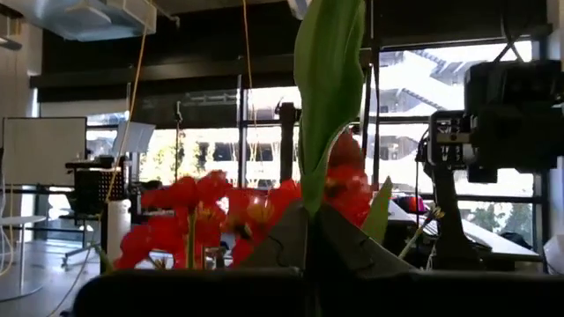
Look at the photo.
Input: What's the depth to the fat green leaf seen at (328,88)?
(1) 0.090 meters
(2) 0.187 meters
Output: 1
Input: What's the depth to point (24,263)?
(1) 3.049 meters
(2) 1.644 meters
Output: 1
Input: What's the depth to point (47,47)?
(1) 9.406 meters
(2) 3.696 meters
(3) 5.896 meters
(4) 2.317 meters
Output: 2
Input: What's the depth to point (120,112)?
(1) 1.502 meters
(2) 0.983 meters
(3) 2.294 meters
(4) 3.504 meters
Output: 4
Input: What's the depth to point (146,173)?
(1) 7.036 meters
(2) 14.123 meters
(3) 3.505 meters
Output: 3
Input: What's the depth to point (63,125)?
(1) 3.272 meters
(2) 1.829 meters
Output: 1
